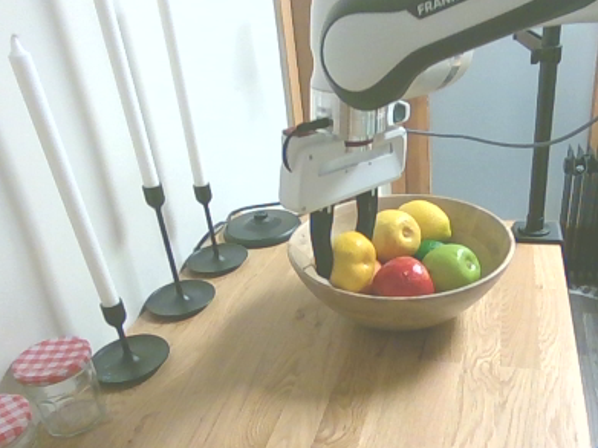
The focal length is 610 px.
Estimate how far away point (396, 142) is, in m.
0.758
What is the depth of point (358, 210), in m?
0.778
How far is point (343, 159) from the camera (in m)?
0.691
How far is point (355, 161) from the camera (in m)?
0.710
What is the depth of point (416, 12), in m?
0.488
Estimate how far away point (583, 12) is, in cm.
45.8
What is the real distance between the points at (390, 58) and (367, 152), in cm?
21.8
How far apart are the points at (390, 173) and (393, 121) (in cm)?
7.7
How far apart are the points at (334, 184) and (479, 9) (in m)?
0.271
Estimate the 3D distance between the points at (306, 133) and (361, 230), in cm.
17.3
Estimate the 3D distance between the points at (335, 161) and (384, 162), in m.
0.092
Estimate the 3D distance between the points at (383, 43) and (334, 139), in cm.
17.5
